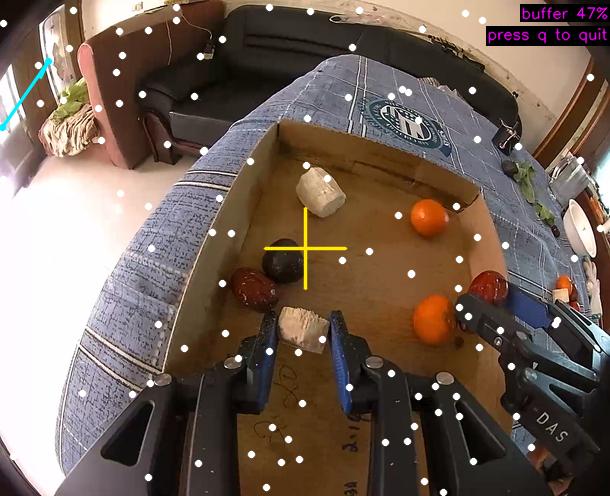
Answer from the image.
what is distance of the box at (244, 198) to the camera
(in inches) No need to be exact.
6
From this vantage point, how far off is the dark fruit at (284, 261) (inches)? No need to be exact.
5
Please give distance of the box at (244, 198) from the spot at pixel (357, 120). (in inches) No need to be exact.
8
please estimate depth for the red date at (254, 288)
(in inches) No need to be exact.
5
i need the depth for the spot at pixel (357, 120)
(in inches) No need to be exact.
10
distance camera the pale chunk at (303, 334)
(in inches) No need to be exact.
4
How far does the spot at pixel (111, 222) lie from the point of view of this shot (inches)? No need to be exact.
37
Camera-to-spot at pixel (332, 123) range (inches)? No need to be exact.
9
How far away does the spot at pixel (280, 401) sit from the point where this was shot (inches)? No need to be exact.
4
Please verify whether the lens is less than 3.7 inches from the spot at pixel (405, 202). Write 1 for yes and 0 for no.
0
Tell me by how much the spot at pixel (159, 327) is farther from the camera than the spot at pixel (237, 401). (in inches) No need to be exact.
2
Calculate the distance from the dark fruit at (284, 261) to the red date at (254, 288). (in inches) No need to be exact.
1
